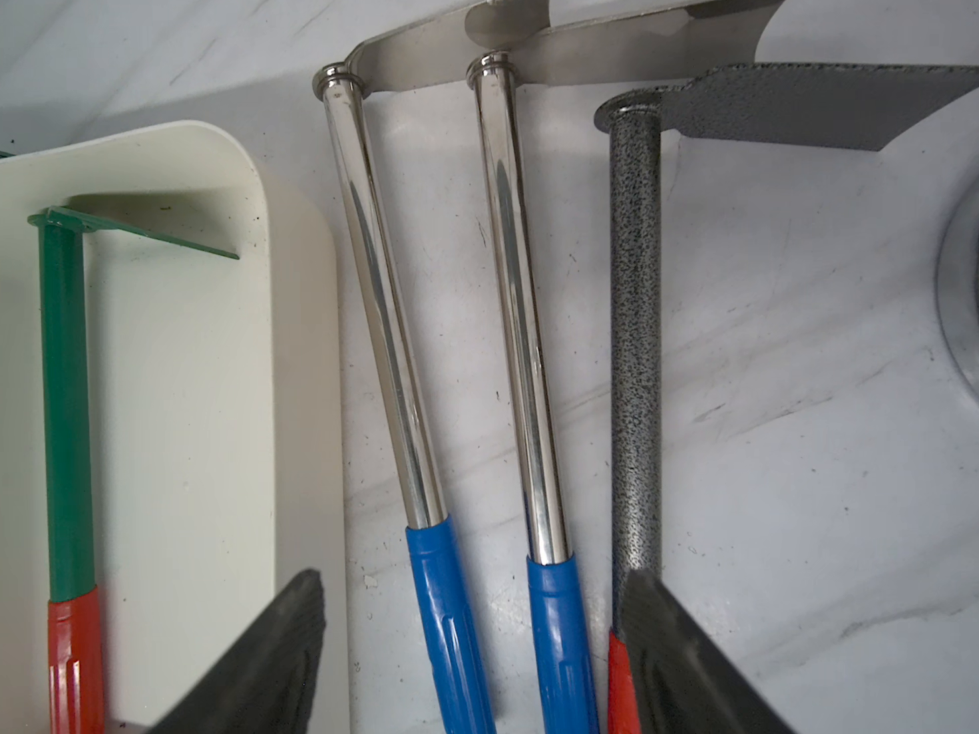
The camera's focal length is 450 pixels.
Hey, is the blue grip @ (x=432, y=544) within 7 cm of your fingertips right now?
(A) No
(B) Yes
A
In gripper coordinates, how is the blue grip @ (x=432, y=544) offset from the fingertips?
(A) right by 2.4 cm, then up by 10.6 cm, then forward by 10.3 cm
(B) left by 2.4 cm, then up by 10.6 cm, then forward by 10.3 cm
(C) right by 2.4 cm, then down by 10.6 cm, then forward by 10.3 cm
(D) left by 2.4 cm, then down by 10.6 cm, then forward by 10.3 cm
D
